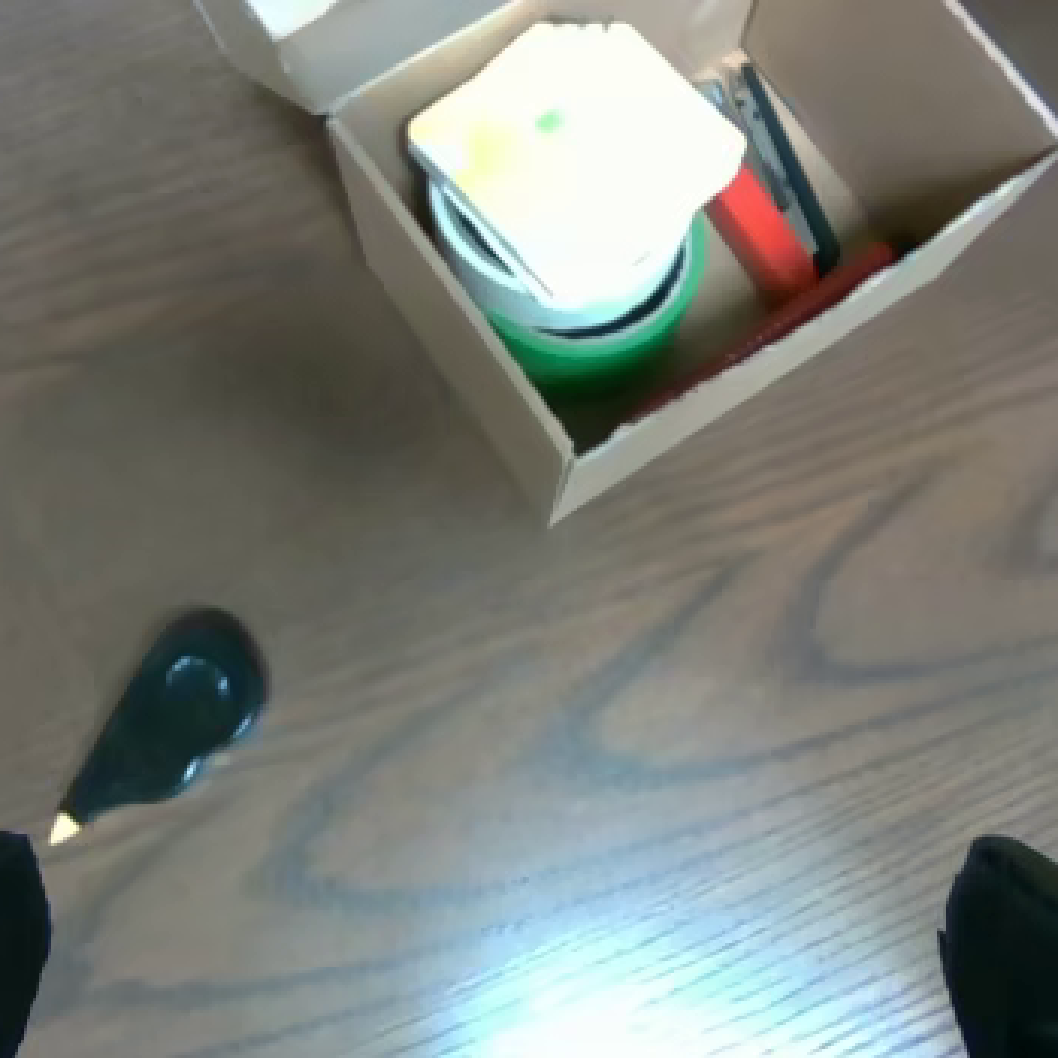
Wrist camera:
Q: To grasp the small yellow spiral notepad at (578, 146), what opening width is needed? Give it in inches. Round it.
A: 3 inches
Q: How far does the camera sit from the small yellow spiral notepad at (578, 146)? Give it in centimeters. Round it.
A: 31 centimeters
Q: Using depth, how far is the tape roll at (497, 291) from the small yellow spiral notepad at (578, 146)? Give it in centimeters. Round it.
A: 5 centimeters
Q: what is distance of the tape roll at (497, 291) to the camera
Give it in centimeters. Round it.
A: 31 centimeters
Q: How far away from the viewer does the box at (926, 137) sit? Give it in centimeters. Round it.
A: 34 centimeters
